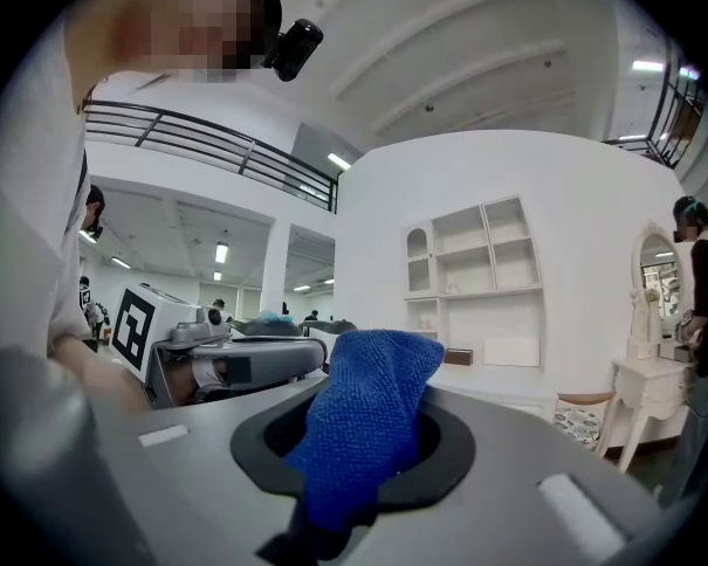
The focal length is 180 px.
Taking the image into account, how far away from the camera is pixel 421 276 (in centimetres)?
136.3

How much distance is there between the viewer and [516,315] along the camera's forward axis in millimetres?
995

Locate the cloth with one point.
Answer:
(361, 423)

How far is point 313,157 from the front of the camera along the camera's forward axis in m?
3.30

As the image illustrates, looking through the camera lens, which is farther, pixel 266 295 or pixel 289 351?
pixel 266 295

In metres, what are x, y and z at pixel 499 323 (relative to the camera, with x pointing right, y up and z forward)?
(1.081, -0.293, 1.080)

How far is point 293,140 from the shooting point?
2829 millimetres

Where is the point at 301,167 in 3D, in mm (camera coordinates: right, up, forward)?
(-956, 2105, 2850)

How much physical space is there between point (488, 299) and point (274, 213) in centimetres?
254.8

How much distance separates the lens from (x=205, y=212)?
2.17m

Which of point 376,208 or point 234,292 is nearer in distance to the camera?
point 376,208

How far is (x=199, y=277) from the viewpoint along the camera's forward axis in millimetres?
4667

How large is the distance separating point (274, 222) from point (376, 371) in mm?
2550

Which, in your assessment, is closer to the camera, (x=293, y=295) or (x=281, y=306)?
(x=281, y=306)

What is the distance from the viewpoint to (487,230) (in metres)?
1.04

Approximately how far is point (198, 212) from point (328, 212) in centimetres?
209.4

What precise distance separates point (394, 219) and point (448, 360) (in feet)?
5.13

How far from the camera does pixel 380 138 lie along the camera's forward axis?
3.59 m
